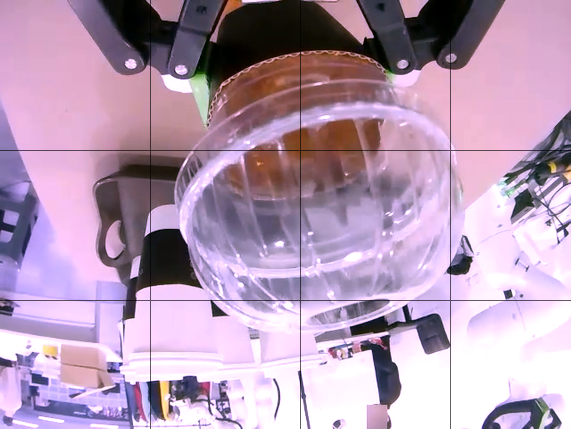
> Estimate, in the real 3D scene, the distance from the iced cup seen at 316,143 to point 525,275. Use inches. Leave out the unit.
26.4
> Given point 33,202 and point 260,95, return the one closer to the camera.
point 260,95
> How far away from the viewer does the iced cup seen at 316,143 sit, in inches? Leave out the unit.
3.2
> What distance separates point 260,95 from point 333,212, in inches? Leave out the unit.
1.5
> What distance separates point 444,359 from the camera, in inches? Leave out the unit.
101.6
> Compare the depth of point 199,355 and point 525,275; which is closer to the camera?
point 199,355
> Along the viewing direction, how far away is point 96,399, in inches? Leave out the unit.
147.6
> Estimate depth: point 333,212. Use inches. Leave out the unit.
3.2
